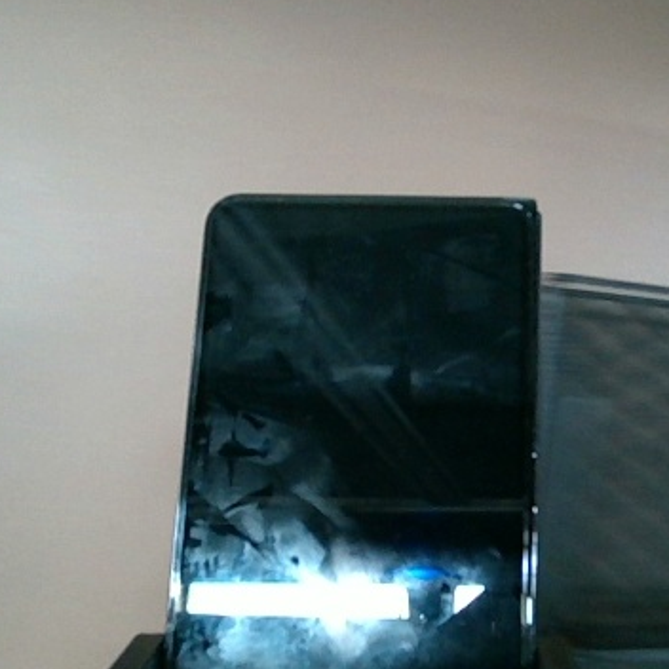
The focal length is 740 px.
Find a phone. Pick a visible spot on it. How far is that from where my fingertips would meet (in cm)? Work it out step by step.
Where the fingertips would meet: pixel (355, 666), depth: about 16.4 cm
Phone: pixel (350, 622), depth: about 13.9 cm
Ahead = object depth - fingertip depth = 13.9 - 16.4 = -2.5 cm
Right of the fingertips: about 0.1 cm
Down from the fingertips: about -1.7 cm
Straight-line distance = sqrt(ahead^2 + right^2 + down^2) = sqrt((-2.5)^2 + 0.1^2 + (-1.7)^2) = 3.0 cm
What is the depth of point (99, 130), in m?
0.346
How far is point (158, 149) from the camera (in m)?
0.352
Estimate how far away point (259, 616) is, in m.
0.141
